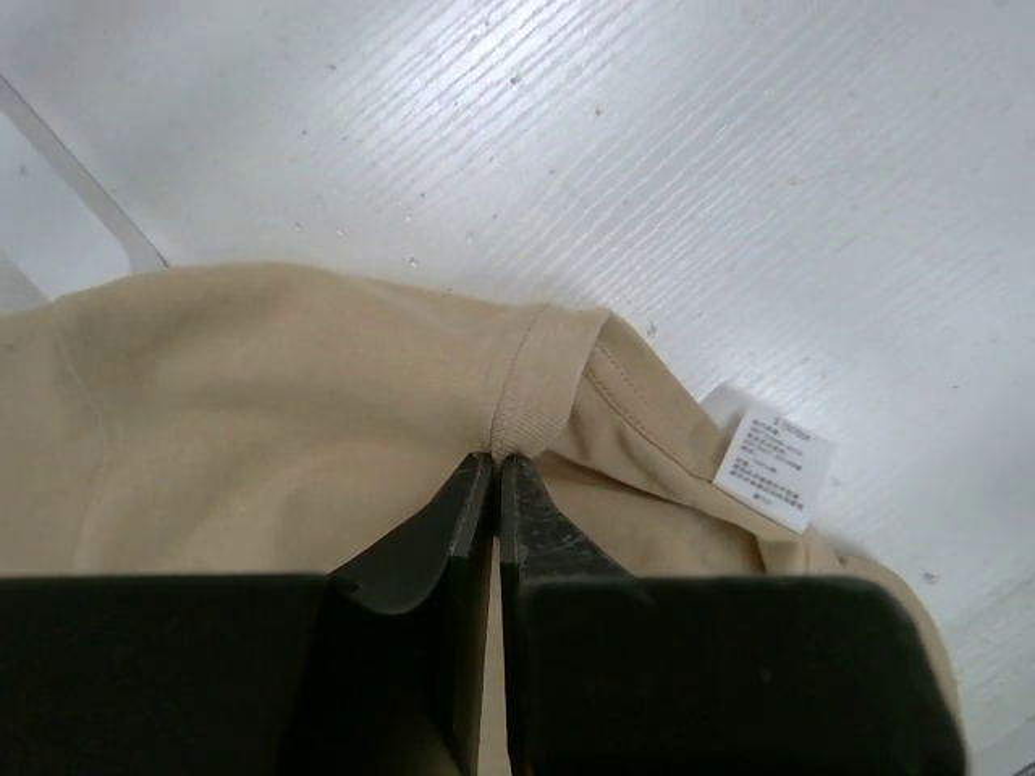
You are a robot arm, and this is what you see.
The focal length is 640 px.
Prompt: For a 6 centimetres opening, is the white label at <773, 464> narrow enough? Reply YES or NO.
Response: YES.

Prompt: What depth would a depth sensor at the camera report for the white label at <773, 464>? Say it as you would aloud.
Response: Twenty centimetres.

